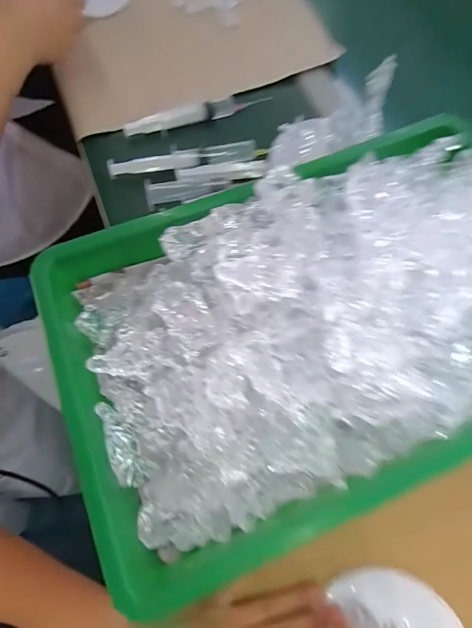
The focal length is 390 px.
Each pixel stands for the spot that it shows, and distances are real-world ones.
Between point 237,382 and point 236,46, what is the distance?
63.8 centimetres

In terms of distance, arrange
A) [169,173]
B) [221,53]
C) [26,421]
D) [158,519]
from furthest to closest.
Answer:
[26,421]
[221,53]
[169,173]
[158,519]

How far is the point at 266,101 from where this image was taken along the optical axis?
513 mm

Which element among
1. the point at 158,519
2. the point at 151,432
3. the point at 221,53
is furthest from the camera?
the point at 221,53

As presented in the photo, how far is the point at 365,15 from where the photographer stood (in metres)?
0.923

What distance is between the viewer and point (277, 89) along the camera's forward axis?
1.691ft

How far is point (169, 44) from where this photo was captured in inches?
25.65

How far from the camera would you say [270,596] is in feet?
0.999

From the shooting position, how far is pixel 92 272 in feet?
1.158

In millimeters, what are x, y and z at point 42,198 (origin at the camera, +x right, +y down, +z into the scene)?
(-306, -183, 619)

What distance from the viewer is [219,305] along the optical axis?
31.6cm

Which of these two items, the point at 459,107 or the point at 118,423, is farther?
the point at 459,107

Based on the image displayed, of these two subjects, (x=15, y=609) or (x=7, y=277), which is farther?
(x=7, y=277)

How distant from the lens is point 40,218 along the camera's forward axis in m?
0.622

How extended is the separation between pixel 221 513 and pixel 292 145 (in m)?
0.394

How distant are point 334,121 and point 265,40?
1.183 ft

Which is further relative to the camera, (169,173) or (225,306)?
(169,173)

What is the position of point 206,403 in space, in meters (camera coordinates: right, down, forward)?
(-0.023, 0.070, 0.306)

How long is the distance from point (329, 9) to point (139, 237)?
838 millimetres

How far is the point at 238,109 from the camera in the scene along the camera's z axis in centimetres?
50.5

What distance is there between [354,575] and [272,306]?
0.226 m

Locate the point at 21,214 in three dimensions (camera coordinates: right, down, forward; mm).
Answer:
(-334, -155, 607)

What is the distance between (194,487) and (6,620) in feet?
0.628
